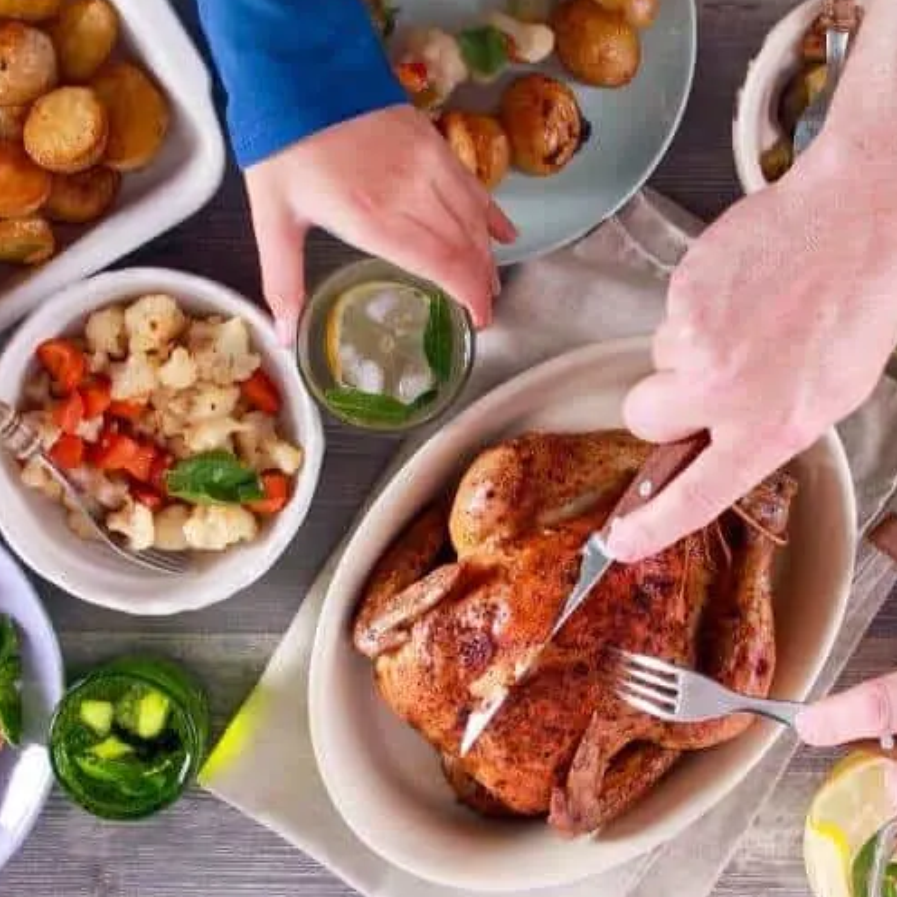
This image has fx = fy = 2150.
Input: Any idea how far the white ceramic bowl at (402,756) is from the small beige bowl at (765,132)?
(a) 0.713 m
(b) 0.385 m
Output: b
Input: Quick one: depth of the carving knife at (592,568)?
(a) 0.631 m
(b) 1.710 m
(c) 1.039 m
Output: c
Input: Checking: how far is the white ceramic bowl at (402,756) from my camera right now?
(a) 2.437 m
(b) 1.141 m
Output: b
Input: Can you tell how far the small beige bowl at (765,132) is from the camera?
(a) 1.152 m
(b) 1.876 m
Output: a
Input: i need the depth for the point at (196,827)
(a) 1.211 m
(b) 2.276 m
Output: a
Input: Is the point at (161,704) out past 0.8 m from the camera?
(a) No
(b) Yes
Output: b
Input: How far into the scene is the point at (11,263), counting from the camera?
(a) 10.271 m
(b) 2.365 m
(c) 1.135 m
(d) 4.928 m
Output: c
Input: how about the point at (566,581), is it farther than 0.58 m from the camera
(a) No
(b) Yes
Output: b
